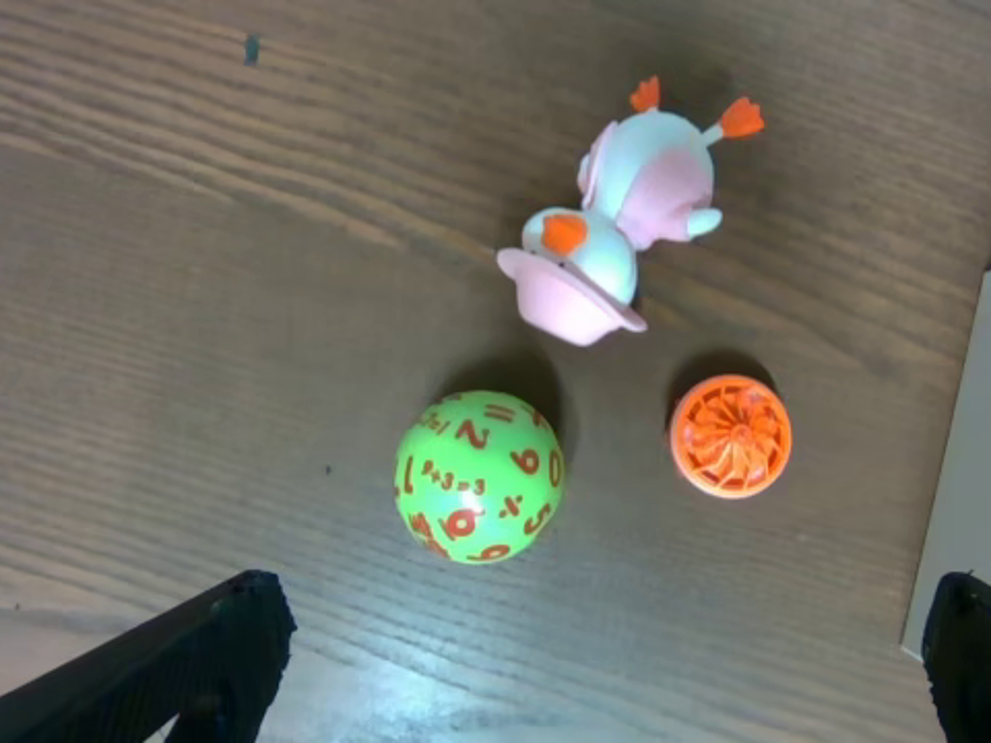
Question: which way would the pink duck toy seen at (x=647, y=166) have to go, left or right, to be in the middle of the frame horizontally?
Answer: Left.

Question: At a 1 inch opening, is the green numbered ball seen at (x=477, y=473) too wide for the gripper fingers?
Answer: Yep.

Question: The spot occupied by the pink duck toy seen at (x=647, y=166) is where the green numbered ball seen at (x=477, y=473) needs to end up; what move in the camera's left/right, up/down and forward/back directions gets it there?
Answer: Right: 2.4 inches, up: 4.6 inches, forward: 1.4 inches.

